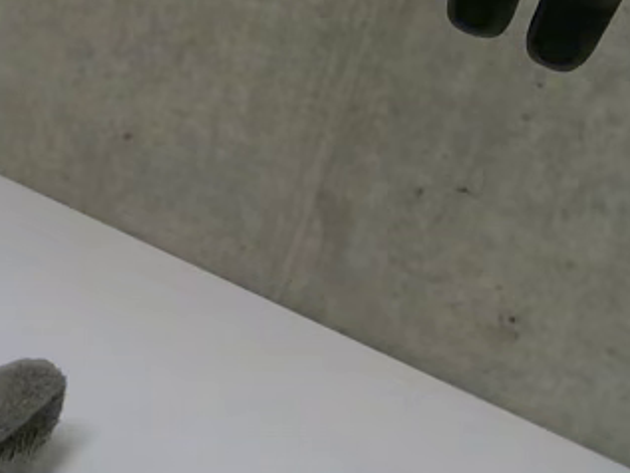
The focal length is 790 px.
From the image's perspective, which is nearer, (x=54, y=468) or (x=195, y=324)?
(x=54, y=468)

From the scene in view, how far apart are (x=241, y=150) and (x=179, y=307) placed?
166mm

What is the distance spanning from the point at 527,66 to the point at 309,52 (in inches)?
7.57

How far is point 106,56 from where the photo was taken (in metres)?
0.80

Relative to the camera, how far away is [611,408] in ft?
2.19

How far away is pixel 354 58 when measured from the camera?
700 millimetres

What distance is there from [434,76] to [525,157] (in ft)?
0.34

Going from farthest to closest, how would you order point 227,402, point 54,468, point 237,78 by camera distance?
1. point 237,78
2. point 227,402
3. point 54,468

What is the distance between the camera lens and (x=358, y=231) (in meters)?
0.73

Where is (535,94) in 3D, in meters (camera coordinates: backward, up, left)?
(-0.647, 0.115, -0.177)

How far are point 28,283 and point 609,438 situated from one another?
50.9cm

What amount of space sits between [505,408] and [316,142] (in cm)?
29.0

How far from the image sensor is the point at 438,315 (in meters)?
0.71

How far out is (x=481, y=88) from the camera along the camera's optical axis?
2.175 feet

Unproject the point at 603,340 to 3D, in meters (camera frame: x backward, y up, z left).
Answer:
(-0.660, -0.085, -0.235)

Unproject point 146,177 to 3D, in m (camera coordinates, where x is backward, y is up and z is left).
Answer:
(-0.807, 0.061, 0.177)

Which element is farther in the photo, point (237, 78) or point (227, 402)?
point (237, 78)

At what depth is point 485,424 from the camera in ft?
2.18

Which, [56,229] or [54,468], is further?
[56,229]

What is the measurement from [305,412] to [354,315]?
0.516 feet

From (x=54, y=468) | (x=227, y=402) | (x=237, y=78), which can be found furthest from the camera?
(x=237, y=78)

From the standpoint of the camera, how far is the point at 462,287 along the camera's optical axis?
0.70m

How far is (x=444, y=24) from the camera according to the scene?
0.67 meters
